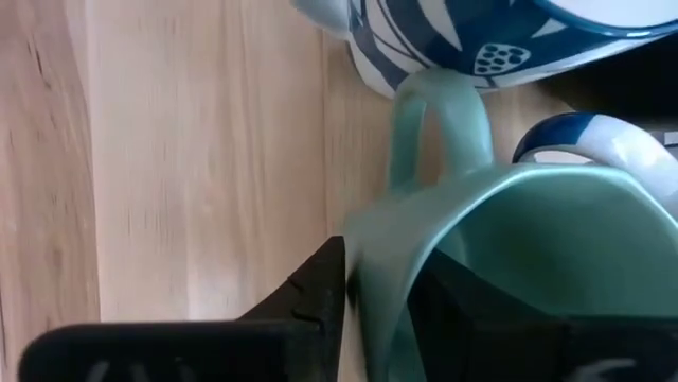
Prompt: In the wrist-mounted camera's frame, is an up or a down shift needed to point at the blue-patterned mug near (510, 41)?
Response: Up, in the image.

